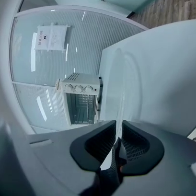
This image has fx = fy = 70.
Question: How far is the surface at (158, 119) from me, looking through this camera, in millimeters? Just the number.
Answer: 61

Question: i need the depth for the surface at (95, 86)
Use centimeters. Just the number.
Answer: 46.1

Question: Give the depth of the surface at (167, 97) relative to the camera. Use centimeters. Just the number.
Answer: 5.0

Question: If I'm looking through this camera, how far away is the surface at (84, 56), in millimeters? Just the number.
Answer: 857

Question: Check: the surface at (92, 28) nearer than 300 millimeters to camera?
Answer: no

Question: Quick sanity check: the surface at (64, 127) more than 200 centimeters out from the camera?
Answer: no

